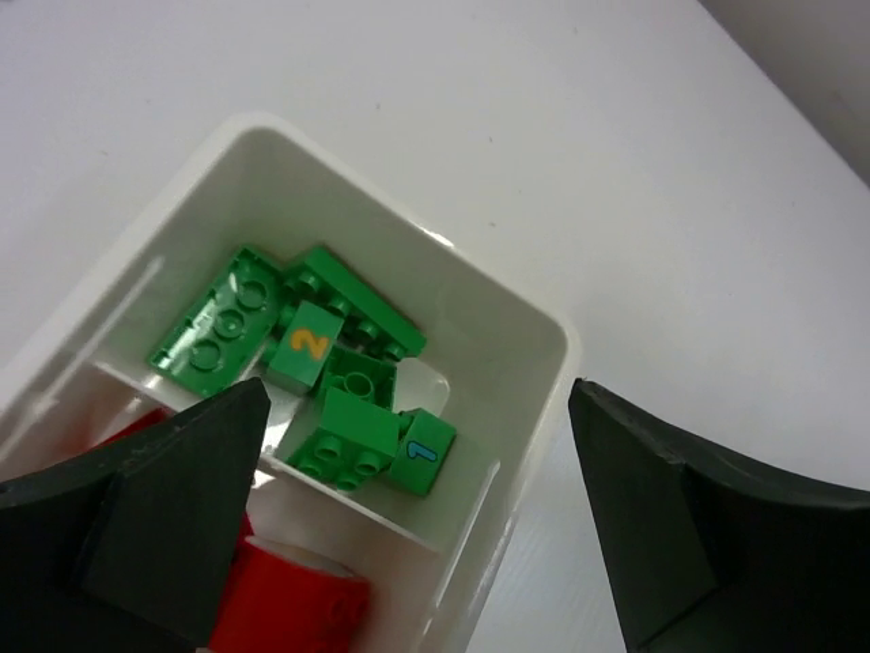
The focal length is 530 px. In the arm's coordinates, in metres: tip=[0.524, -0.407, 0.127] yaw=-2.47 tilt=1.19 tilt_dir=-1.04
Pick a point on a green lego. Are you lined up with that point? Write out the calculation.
Green lego: at (204, 354)
Going straight down, the gripper lands at: (371, 419)
Offset right in the picture ≈ -0.064 m
Offset up in the picture ≈ 0.029 m
Picture right, in the arm's axes = (cos(yaw), sin(yaw)) = (cos(-2.47), sin(-2.47)) = (-0.783, -0.622)
Picture up, in the arm's axes = (-sin(yaw), cos(yaw)) = (0.622, -0.783)
Move = offset right × picture right + offset up × picture up = -0.064 × (-0.783, -0.622) + 0.029 × (0.622, -0.783) = (0.068, 0.017) m
Target = tip + move = (0.524, -0.407) + (0.068, 0.017) = (0.592, -0.390) m
Length of the move = √(0.068² + 0.017²) = 0.070 m
Lined up (within 0.02 m)? 0.070 ≥ 0.02, so no
